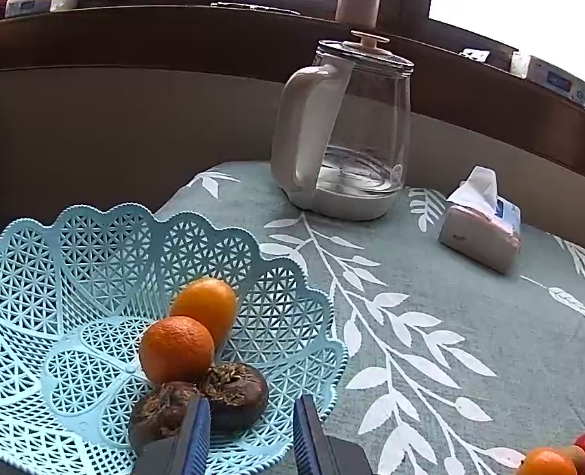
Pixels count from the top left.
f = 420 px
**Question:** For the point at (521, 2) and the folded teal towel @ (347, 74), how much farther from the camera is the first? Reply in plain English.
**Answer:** I can't spot any folded teal towel.

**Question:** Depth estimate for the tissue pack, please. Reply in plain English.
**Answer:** The z-distance from the camera to the tissue pack is 44.2 centimeters.

